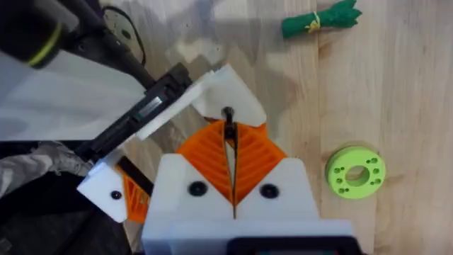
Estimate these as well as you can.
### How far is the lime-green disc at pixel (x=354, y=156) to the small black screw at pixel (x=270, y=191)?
about 33.0 cm

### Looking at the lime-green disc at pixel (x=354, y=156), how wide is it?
about 9.0 cm

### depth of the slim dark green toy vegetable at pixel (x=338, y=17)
about 32.9 cm

